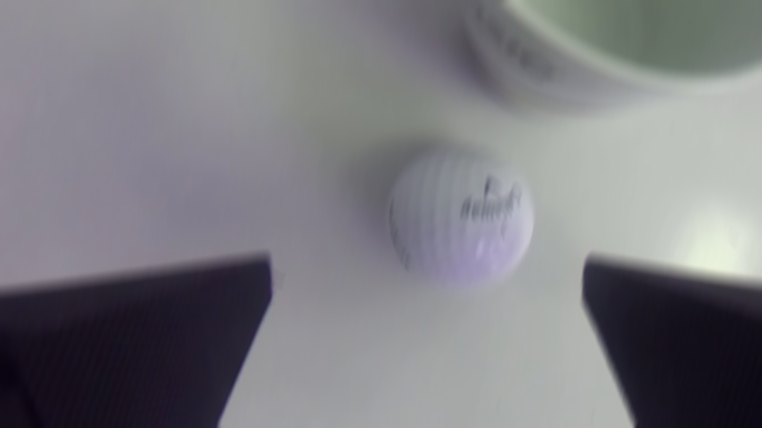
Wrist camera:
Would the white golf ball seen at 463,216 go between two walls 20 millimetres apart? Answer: No.
